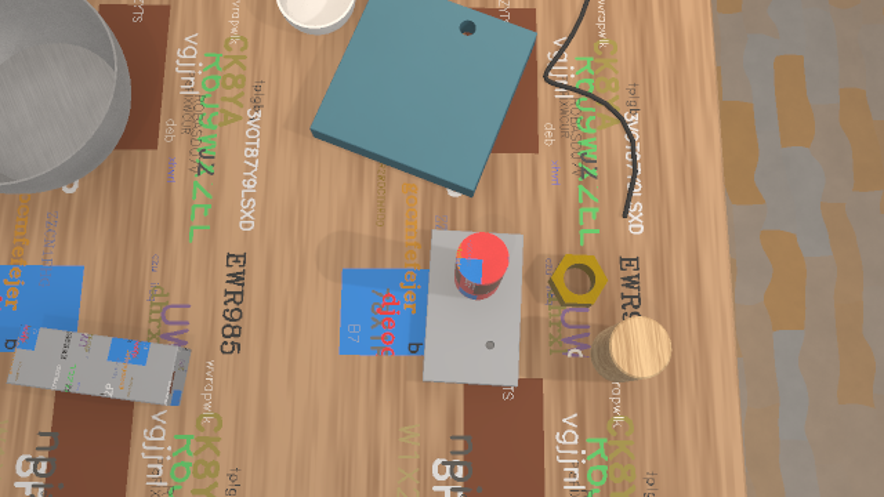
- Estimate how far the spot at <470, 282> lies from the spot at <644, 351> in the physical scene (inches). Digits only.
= 4
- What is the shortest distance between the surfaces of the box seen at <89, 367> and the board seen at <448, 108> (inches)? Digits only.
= 6
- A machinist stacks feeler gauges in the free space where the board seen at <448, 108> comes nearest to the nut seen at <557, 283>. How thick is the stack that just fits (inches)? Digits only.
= 3
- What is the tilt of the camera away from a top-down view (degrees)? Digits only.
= 12
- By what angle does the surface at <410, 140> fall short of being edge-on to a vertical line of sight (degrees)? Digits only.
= 90
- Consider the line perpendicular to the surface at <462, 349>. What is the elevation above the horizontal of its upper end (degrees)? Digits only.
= 90
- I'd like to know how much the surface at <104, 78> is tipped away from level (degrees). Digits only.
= 0
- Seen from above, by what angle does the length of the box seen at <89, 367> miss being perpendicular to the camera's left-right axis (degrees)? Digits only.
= 83
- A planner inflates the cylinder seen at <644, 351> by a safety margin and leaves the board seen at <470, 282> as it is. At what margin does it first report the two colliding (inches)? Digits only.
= 2
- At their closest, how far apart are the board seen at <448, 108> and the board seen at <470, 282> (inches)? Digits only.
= 1
